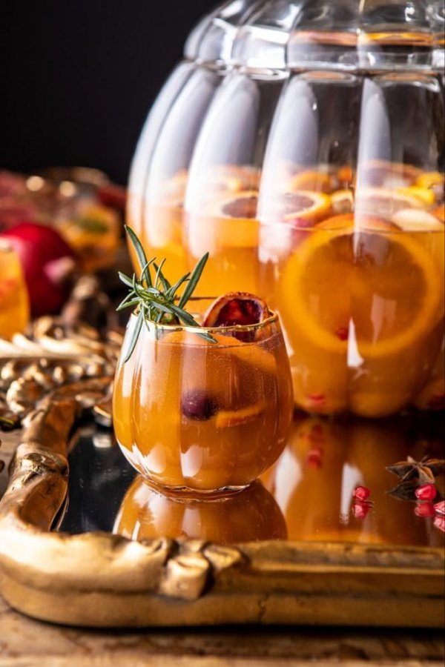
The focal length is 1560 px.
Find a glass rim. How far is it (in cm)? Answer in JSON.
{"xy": [211, 330], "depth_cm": 76.7}
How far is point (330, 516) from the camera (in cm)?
78.6
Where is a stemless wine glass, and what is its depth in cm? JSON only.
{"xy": [203, 403], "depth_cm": 76.6}
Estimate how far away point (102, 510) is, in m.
0.797
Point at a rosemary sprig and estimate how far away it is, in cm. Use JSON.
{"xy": [158, 295], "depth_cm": 78.7}
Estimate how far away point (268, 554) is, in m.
0.711
